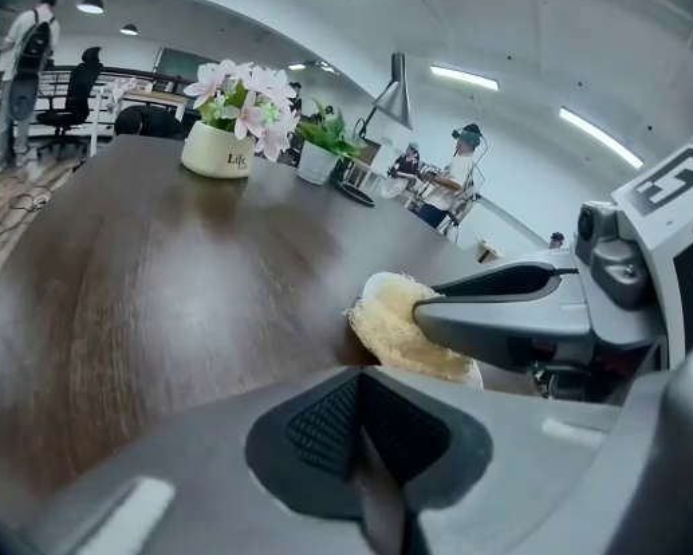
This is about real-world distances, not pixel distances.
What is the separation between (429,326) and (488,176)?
14.218ft

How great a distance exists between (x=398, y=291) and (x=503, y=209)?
13.804 ft

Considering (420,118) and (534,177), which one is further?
(420,118)

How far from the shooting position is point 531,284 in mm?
102

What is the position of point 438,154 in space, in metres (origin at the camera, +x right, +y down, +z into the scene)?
(1.865, -2.494, 3.474)

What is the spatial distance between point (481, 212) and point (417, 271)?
3981mm

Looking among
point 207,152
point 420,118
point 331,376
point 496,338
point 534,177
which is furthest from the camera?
point 420,118

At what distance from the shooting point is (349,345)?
15.0cm

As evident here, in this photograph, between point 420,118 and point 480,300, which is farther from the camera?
point 420,118

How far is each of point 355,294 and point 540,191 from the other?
14.304 ft

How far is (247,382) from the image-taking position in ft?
0.316

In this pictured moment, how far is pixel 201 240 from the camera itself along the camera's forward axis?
160 millimetres

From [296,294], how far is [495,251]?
4.058 meters

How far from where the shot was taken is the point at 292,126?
0.287 meters

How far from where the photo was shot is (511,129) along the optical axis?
2514mm

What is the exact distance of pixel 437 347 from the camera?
4.90 inches

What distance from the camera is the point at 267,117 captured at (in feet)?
0.747

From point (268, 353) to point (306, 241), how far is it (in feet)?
0.516

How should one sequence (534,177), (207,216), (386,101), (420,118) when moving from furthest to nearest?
1. (420,118)
2. (534,177)
3. (386,101)
4. (207,216)

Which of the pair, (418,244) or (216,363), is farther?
(418,244)

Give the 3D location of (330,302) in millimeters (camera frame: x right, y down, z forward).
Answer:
(-14, 22, 179)

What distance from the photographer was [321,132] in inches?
16.54

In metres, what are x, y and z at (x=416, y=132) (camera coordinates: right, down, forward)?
(1.494, -3.171, 3.658)
